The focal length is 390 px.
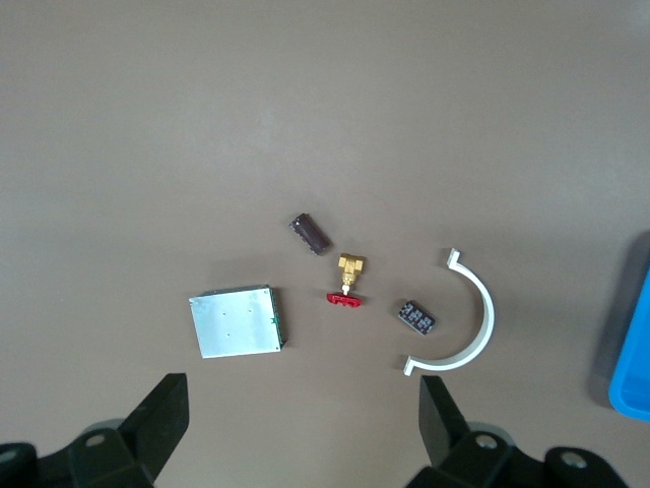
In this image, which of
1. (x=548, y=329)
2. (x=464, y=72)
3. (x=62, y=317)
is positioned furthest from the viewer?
(x=62, y=317)

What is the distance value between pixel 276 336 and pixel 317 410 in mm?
153

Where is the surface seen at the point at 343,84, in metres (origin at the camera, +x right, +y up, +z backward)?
(0.022, 0.232, -0.558)

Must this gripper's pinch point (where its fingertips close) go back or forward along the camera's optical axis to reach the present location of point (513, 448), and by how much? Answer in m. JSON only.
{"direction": "back", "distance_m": 0.059}

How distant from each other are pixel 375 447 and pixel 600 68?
63.5 cm

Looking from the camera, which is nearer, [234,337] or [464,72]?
[464,72]

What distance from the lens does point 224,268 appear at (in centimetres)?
62.5

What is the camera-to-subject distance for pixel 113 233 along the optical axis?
64.3cm

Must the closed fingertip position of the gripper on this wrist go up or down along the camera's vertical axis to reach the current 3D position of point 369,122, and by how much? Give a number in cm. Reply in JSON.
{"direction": "up", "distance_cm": 24.1}

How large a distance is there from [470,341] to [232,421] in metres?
0.414

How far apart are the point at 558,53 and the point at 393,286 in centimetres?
38.2

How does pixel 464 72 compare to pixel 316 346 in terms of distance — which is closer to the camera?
pixel 464 72

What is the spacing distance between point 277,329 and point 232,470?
292 millimetres

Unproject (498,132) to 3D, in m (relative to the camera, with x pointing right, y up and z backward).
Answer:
(0.234, 0.159, -0.538)

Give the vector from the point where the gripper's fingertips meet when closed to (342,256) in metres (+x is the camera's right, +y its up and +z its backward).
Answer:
(0.031, 0.050, -0.412)

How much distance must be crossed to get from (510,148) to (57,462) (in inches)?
22.65

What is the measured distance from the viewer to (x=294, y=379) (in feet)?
2.091

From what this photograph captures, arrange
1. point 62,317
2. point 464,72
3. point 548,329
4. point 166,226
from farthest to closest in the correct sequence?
point 62,317 → point 166,226 → point 548,329 → point 464,72

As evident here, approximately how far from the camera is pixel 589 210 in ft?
1.761

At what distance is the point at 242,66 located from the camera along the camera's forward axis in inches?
22.59

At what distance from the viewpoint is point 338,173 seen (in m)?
0.578

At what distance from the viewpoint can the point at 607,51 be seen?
0.505m

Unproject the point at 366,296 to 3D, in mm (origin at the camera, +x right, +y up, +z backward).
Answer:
(58, -73, -600)

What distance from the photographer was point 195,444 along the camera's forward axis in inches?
26.82

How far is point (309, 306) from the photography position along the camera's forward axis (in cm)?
61.5

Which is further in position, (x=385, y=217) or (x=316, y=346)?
(x=316, y=346)

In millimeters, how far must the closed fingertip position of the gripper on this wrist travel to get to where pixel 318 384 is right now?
494
